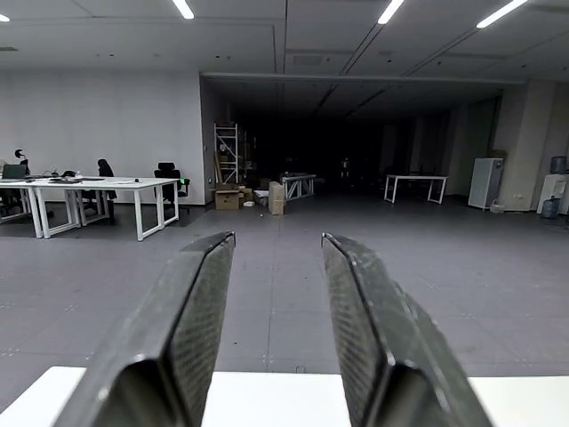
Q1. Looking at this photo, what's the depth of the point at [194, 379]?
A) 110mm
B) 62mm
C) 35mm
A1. B)

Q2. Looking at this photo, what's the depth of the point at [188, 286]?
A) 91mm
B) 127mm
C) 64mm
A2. C)

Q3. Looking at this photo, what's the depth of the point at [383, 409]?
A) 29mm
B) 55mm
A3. B)

